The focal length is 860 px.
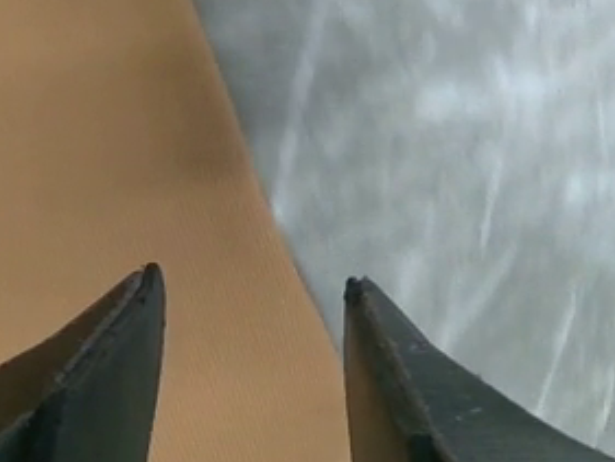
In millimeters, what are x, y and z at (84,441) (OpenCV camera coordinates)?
(-24, 23, 94)

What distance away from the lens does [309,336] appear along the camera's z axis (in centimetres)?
26.5

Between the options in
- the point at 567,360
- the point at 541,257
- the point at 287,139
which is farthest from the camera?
the point at 567,360

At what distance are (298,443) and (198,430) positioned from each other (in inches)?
1.44

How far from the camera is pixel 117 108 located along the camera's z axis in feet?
0.706

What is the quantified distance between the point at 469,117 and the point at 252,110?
73 mm

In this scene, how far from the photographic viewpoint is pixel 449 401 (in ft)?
0.301

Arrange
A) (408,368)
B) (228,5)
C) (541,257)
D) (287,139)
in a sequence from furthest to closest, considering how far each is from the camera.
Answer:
(541,257) > (287,139) > (228,5) > (408,368)

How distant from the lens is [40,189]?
21.4 cm

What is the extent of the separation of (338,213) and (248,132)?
0.130ft

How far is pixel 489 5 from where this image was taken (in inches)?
10.01

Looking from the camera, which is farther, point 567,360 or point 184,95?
point 567,360

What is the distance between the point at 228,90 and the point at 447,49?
0.070 m

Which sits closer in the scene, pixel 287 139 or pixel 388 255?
pixel 287 139

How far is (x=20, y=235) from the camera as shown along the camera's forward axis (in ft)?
0.706

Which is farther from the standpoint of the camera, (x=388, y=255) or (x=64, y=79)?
(x=388, y=255)

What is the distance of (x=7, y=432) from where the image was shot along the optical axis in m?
0.079

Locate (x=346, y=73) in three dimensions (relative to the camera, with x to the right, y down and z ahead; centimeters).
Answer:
(1.1, -4.5, 24.1)

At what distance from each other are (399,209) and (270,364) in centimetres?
6.2

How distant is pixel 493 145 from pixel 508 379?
9.0 cm

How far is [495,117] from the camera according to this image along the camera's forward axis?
269 mm

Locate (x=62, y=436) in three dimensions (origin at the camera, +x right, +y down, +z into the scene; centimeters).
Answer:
(-2.4, 2.0, 8.5)

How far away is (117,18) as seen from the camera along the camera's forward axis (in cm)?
20.7
